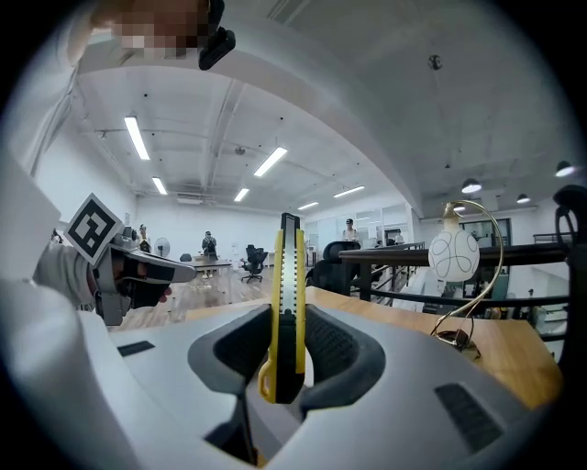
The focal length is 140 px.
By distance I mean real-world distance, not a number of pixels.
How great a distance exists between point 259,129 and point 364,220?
14.298 ft

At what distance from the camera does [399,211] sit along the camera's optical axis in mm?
4003

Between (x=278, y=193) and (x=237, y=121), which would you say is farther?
(x=278, y=193)

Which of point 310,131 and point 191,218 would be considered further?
point 191,218

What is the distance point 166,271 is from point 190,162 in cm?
460.0

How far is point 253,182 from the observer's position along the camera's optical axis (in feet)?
15.934

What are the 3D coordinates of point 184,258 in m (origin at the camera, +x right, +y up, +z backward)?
(-3.809, -0.745, -4.215)

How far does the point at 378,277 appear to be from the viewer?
210.2 centimetres

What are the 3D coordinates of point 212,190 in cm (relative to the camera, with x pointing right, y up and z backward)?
(-315.4, 188.7, -494.2)

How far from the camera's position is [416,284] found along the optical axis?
226.6 centimetres

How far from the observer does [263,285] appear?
11.701 ft

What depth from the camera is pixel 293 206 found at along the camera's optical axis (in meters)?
6.524

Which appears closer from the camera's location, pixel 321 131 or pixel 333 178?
pixel 321 131

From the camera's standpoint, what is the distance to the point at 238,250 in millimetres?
5503

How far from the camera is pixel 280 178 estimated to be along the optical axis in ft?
15.550

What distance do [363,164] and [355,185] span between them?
91.1cm

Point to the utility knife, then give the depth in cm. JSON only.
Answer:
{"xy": [285, 295], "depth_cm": 10.5}

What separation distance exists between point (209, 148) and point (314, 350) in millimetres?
3996
